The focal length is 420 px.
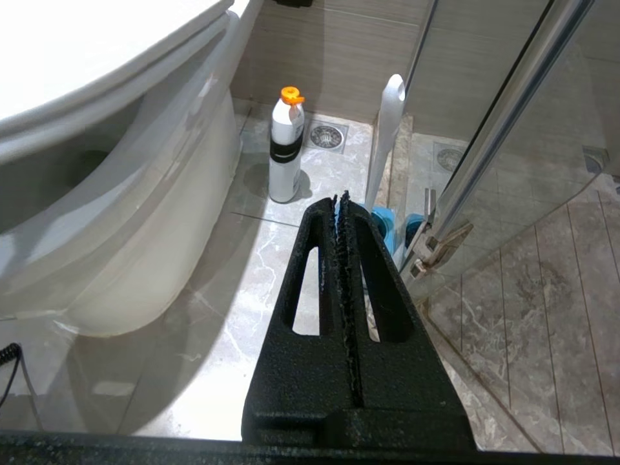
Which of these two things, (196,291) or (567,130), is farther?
(196,291)

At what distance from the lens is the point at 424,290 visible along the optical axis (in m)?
0.63

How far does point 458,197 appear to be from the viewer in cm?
39.5

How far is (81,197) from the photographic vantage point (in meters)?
0.33

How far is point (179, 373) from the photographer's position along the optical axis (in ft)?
1.96

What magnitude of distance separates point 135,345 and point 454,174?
0.51 m

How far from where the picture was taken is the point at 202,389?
589mm

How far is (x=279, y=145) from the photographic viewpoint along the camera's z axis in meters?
0.67

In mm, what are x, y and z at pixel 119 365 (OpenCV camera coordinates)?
(-285, 197, 596)

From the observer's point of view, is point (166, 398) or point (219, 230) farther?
point (219, 230)

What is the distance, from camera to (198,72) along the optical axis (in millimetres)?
432

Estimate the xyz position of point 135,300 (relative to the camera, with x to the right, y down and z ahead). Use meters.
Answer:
(-0.242, 0.094, 0.556)

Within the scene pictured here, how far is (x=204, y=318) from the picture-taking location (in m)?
0.65

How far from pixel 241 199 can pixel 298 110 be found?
0.21 m

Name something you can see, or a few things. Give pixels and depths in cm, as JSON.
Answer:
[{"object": "drain", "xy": [327, 135], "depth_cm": 91.2}]

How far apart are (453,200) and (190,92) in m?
0.28

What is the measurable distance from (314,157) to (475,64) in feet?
1.14

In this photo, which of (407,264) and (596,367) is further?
(596,367)
